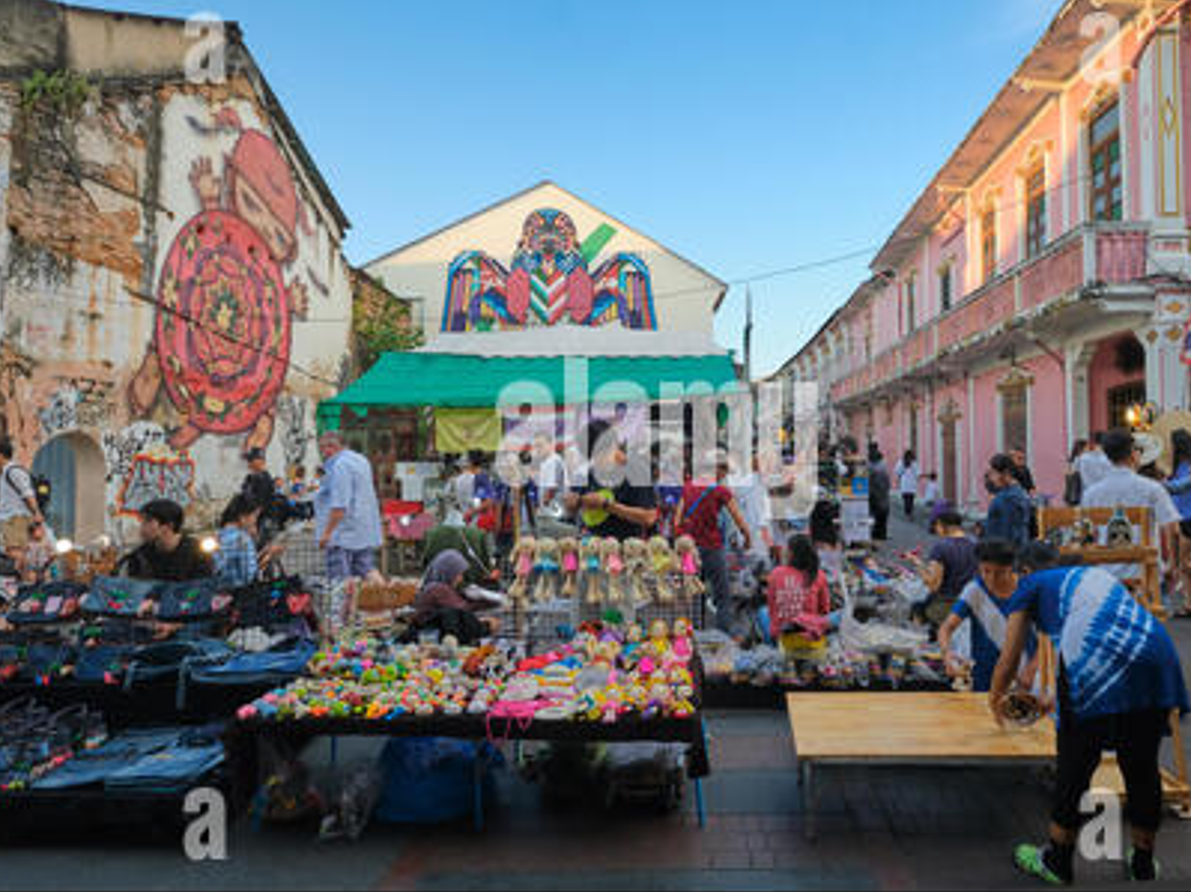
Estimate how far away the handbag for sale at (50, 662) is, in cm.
422.1
